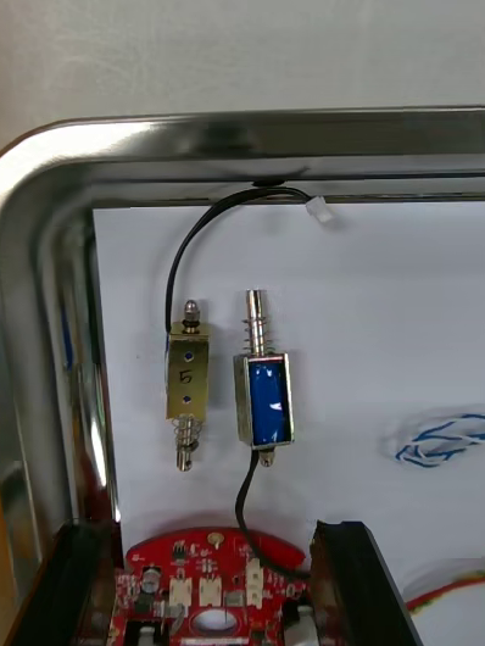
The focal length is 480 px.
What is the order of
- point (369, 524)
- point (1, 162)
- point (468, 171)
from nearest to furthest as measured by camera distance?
point (1, 162), point (468, 171), point (369, 524)

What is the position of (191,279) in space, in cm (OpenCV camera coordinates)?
(-1.7, -1.5, 16.3)

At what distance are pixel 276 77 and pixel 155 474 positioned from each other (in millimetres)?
146

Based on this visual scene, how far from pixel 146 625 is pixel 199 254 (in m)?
0.15

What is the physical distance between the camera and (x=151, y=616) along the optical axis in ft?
0.62

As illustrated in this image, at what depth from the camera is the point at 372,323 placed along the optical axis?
6.74 inches

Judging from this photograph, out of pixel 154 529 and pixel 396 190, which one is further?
pixel 154 529

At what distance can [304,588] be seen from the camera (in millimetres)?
188

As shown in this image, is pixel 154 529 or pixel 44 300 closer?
pixel 44 300

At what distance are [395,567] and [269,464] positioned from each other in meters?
0.07

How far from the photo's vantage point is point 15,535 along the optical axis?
6.23 inches

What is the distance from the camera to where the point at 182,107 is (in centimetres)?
15.0

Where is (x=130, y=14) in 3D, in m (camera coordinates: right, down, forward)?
(-0.034, -0.095, 0.142)

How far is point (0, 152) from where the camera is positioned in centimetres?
12.3

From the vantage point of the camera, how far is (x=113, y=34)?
143 mm

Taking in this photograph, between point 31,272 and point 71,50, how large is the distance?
0.230 feet

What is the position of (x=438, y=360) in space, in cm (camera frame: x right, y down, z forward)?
(7.0, 1.3, 17.6)

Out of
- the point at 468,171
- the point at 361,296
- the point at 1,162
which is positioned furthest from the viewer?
the point at 361,296

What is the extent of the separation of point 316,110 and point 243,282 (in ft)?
0.20

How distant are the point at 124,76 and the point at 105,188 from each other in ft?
0.12

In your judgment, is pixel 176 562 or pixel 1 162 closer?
pixel 1 162

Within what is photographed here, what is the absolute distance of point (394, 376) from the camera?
177 mm

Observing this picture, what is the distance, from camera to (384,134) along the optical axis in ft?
0.41
